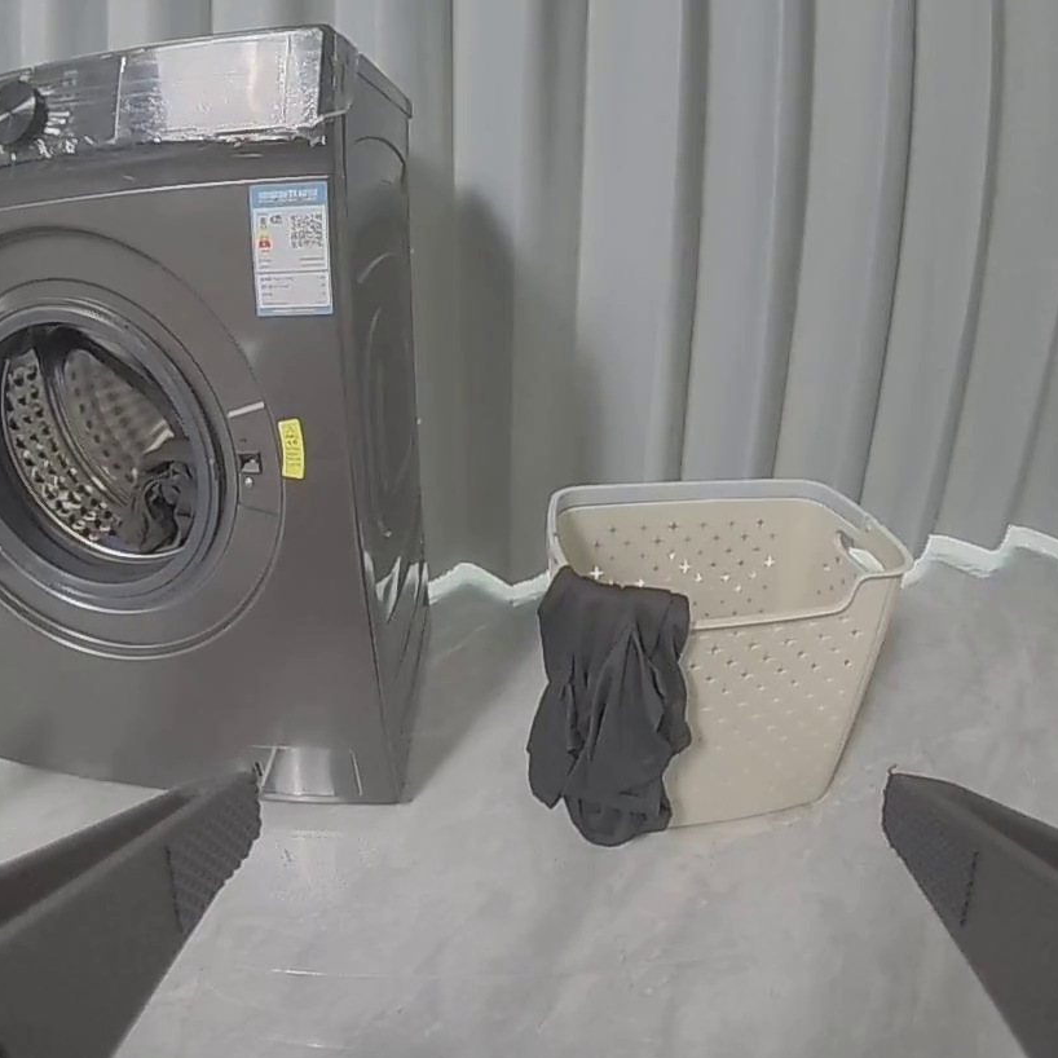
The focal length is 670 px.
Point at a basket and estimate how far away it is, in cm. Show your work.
Pixel: (783, 572)
Opposite edges: (724, 481), (738, 818)
Span in the image = sqrt((738 - 724)^2 + (818 - 481)^2) = 337 px
Physical span: about 43.2 cm
Distance = focal length * physical span / span in the image = 670 * 43.2 / 337 = 85.9 cm
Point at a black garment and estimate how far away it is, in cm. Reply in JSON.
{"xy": [611, 731], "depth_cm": 59.2}
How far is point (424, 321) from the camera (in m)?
1.099
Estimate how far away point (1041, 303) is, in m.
1.161
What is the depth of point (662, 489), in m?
0.870
